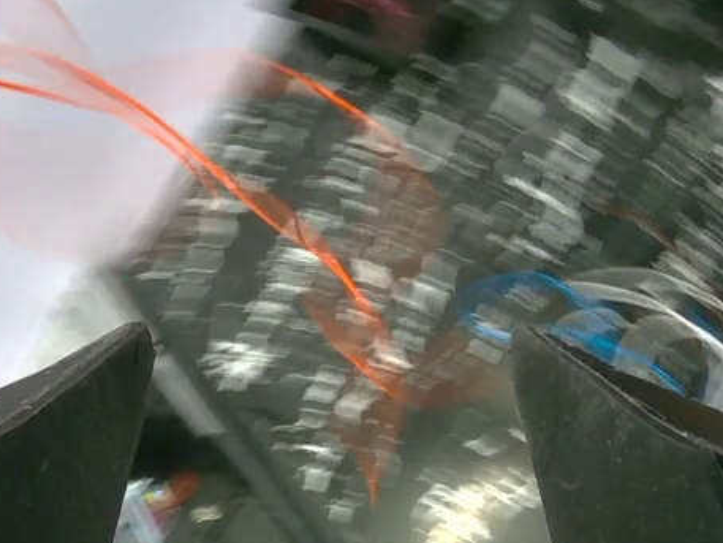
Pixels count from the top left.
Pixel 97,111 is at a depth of 70.8 centimetres.
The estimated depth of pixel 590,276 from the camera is 44.8 centimetres.
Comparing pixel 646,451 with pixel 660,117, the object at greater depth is pixel 660,117.
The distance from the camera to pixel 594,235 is 45.4 centimetres.
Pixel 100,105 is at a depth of 70.7 centimetres.
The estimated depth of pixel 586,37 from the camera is 50.3 centimetres.
